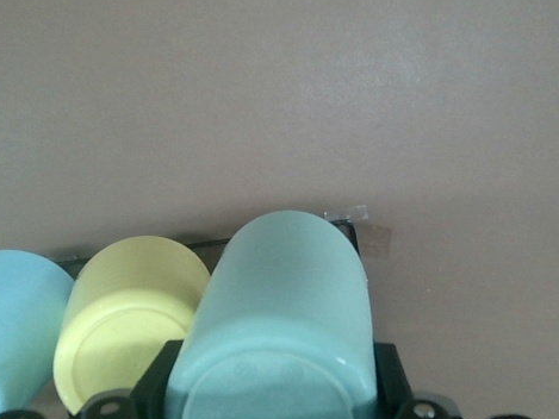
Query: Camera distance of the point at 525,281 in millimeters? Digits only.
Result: 321
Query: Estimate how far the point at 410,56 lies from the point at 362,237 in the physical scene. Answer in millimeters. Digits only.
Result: 130
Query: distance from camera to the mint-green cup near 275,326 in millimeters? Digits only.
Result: 124
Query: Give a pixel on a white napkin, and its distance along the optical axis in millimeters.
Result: Not in the image.
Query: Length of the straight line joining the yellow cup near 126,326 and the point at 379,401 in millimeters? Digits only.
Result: 111
